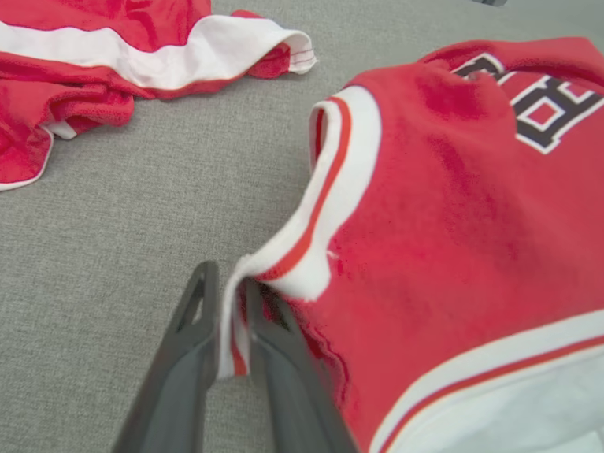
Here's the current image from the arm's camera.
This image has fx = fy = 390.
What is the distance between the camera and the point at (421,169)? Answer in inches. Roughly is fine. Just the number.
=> 5
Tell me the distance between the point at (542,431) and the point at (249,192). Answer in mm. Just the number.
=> 159
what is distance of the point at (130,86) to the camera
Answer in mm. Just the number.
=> 205
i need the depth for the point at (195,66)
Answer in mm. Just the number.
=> 217
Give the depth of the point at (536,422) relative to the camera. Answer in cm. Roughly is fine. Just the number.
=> 15
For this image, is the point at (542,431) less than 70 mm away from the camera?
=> nope
